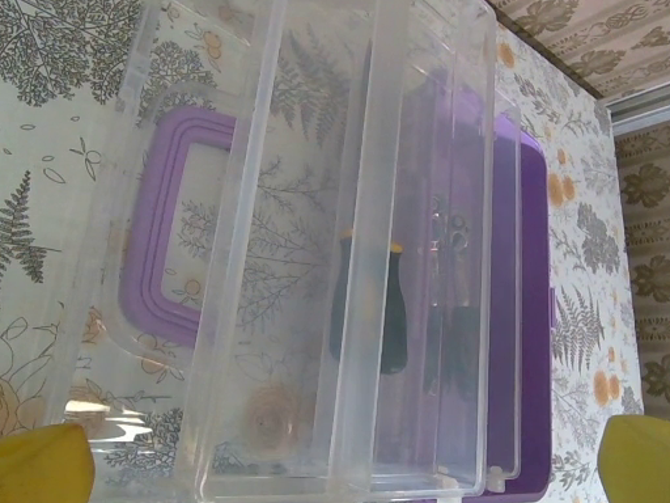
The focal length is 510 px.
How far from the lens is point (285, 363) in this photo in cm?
30.1

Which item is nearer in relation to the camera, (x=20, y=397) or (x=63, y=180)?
(x=20, y=397)

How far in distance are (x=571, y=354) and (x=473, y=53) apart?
1.338 feet

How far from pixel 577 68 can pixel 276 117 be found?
0.543 metres

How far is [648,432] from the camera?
80mm

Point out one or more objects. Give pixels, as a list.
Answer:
- clear lid (174, 233)
- clear tray (423, 206)

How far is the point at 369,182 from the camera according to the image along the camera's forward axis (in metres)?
0.206

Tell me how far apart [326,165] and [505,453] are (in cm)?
20.8

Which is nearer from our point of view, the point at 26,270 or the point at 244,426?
the point at 26,270

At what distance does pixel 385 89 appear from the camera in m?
0.219

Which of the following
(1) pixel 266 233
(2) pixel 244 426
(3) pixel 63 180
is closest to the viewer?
(3) pixel 63 180

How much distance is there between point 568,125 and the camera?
2.109ft

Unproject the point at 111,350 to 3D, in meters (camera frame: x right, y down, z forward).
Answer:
(-0.104, 0.046, 0.237)

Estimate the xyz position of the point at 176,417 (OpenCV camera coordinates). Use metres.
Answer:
(-0.079, 0.083, 0.253)

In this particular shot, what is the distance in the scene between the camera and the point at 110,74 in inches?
10.12

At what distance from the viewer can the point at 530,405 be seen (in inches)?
13.88

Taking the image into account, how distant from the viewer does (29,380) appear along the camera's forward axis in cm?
21.3
